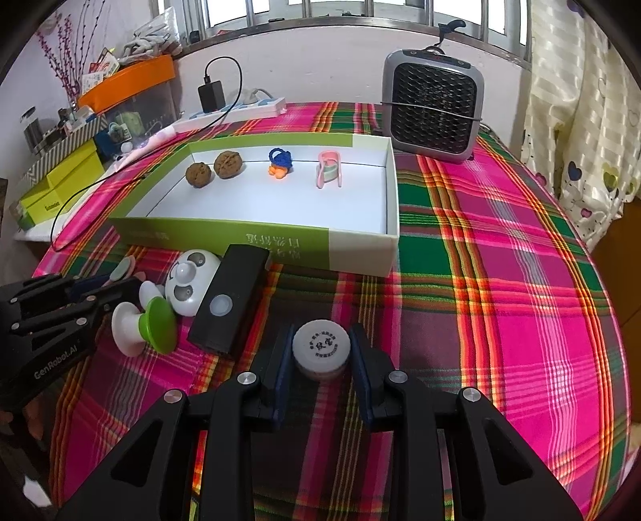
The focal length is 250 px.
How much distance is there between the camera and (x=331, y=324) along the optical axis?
11.4 centimetres

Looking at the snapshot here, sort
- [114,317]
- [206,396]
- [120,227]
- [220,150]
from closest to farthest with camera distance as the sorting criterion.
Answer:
[206,396] → [114,317] → [120,227] → [220,150]

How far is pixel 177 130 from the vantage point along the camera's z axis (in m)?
0.407

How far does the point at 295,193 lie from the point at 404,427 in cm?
19.6

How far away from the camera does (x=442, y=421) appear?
63mm

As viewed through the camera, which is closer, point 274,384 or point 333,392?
point 274,384

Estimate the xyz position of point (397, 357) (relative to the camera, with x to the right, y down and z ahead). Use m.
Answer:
(0.041, 0.046, 0.118)

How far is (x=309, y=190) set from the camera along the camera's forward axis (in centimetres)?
21.2

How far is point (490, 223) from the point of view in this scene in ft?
0.590

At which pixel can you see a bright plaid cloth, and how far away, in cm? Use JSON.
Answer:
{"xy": [500, 249], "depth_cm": 16.1}

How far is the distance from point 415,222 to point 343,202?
61mm

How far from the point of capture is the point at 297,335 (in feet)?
0.365

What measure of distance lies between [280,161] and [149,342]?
0.193 m

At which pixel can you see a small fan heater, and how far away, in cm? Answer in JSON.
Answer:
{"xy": [434, 110], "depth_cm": 20.4}

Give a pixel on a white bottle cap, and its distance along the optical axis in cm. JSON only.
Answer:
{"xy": [321, 348], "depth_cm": 10.8}

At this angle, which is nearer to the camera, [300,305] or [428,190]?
[300,305]

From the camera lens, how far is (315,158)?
24.1cm

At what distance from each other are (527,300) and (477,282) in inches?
1.83

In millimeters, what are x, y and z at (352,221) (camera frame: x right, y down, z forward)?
(26, -36, 184)

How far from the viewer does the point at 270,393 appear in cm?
7.2
